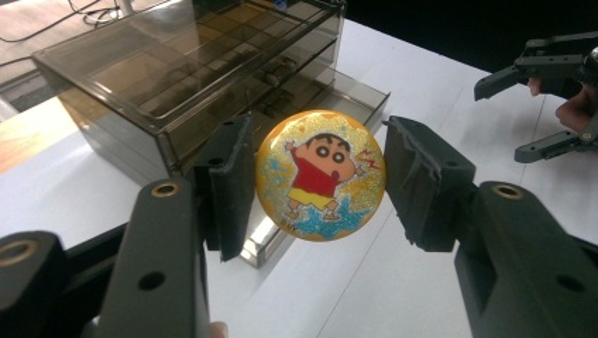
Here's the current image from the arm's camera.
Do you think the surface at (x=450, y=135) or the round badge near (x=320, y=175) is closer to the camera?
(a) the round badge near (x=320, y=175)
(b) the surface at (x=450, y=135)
(a) the round badge near (x=320, y=175)
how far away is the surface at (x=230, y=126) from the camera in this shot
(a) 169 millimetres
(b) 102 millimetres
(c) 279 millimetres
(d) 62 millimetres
(b) 102 millimetres
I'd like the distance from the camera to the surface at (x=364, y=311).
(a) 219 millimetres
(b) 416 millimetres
(a) 219 millimetres
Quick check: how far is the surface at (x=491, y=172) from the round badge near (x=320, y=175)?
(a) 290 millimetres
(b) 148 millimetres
(a) 290 millimetres
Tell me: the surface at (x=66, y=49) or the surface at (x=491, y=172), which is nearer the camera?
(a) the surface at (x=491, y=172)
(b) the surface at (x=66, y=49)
(b) the surface at (x=66, y=49)
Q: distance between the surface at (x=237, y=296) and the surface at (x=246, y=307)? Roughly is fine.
10 millimetres
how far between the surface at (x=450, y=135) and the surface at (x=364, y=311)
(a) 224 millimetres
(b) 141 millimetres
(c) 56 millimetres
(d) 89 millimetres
(a) 224 millimetres
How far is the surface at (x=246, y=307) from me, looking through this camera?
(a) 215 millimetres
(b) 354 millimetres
(a) 215 millimetres
